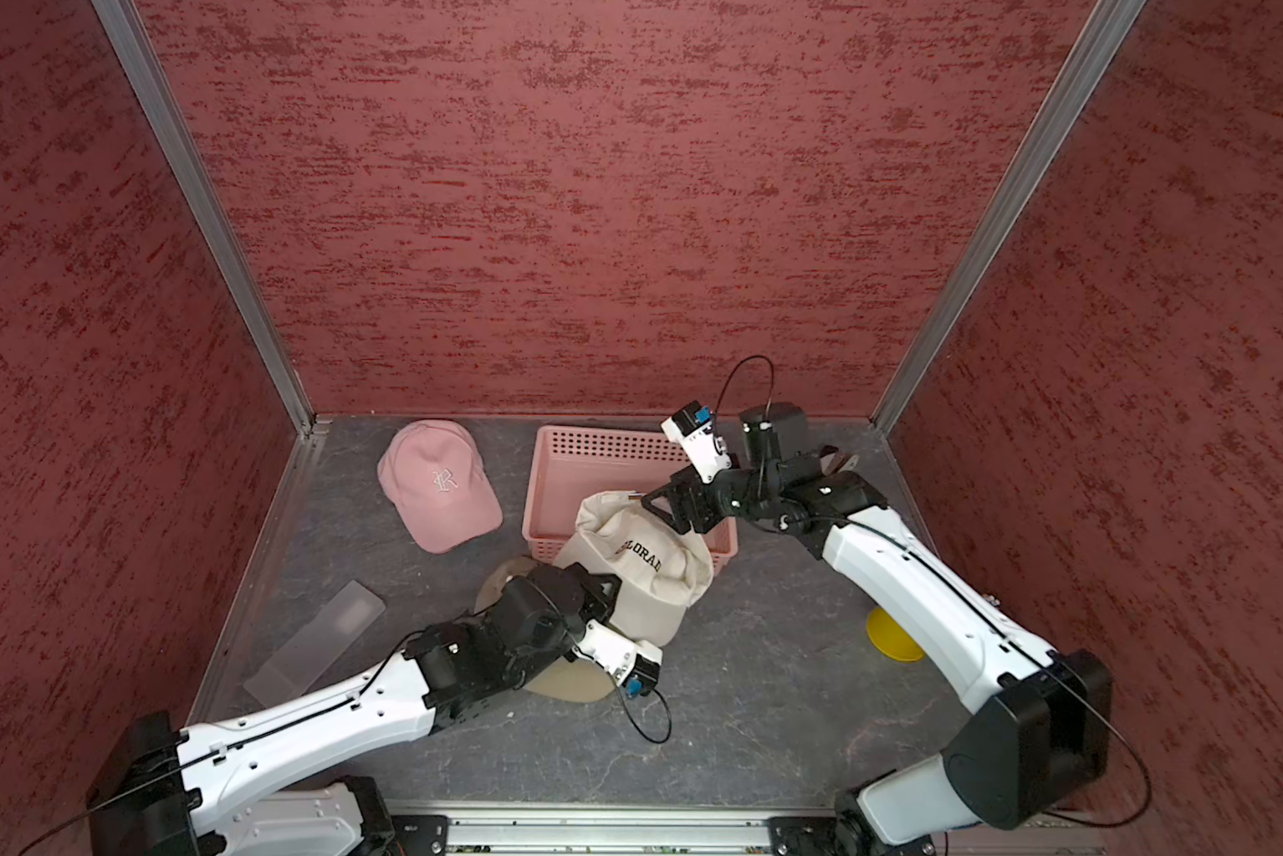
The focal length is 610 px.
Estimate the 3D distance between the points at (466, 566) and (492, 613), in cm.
46.6
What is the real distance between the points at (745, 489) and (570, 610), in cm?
26.4
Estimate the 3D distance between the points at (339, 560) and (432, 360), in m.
0.410
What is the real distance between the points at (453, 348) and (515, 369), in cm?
12.4
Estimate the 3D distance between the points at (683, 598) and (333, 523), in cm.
64.3
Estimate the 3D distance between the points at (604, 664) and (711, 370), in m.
0.721
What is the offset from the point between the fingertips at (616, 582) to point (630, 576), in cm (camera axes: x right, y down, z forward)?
1.7, -0.7, 0.9
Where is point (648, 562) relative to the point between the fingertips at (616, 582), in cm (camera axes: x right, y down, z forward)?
4.2, -2.1, 2.6
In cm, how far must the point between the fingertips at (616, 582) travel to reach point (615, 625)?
6.5
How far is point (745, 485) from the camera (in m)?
0.678
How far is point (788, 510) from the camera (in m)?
0.587
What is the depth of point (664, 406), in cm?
125.1
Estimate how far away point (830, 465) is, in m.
1.123
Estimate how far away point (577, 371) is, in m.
1.186
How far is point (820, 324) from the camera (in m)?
1.097
